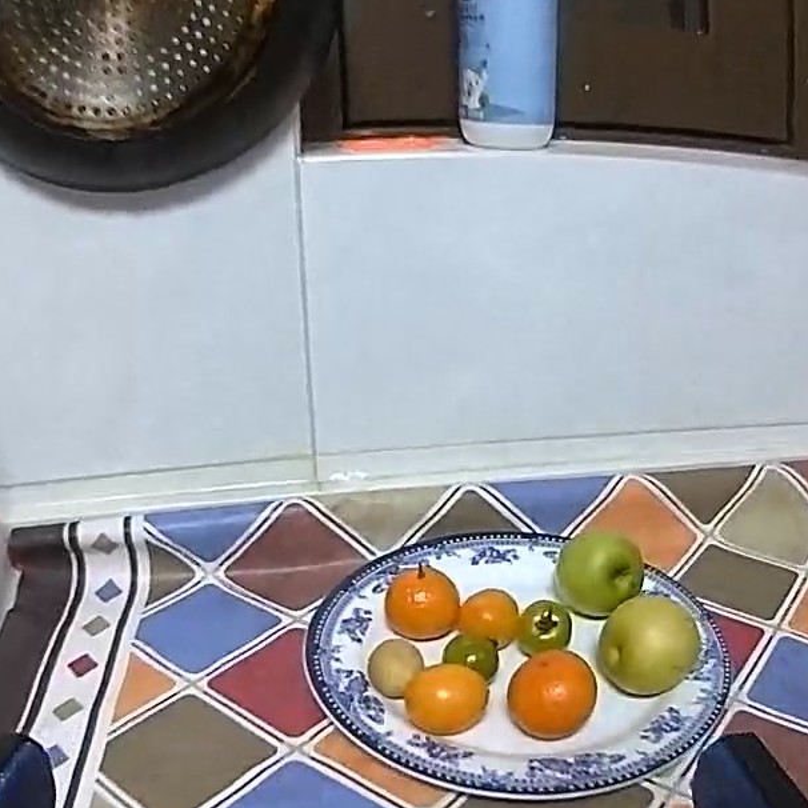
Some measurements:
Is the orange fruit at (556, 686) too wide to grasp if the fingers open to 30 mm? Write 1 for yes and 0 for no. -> 1
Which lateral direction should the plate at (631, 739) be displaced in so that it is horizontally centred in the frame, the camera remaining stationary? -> left
